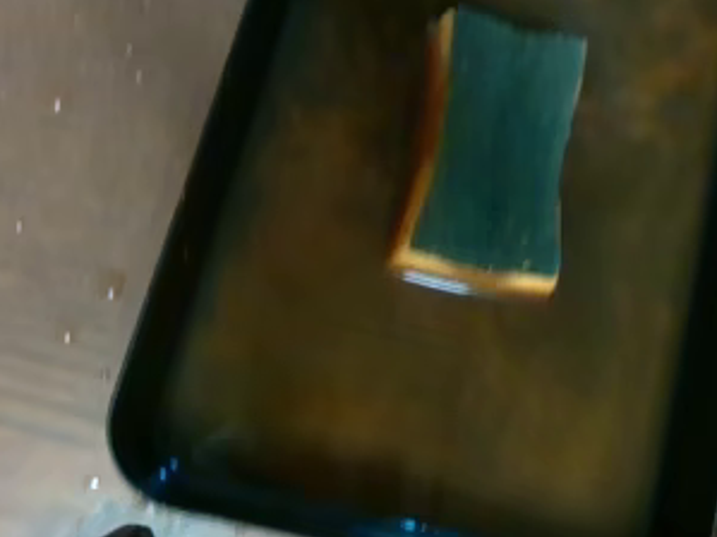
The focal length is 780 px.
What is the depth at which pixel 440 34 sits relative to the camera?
26.9 centimetres

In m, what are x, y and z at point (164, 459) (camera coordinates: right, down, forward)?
(-0.061, 0.061, 0.256)

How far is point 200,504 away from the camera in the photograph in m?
0.247

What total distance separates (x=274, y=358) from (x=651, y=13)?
0.198 metres

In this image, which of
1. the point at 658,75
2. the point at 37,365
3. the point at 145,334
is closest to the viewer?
the point at 145,334

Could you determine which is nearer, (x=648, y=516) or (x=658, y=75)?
(x=648, y=516)

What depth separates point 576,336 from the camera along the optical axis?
0.903ft

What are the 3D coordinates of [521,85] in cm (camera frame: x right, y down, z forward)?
(5.6, -6.2, 26.0)

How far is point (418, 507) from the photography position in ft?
0.856

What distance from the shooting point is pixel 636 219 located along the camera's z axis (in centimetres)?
28.5

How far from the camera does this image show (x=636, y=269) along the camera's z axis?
28.2 cm

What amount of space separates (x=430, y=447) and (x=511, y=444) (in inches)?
1.14

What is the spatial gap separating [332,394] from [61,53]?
5.80 inches

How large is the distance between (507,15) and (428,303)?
115 mm

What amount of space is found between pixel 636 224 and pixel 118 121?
0.617 feet

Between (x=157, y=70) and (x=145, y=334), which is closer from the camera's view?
(x=145, y=334)

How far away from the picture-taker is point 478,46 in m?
0.261

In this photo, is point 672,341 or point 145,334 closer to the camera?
point 145,334

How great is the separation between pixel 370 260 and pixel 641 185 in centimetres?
10.8

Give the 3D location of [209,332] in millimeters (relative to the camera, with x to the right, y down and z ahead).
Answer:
(-48, 21, 265)

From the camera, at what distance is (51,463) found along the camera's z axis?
10.17 inches

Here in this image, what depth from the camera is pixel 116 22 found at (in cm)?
28.5

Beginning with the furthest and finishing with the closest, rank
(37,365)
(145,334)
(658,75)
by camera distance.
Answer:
(658,75), (37,365), (145,334)
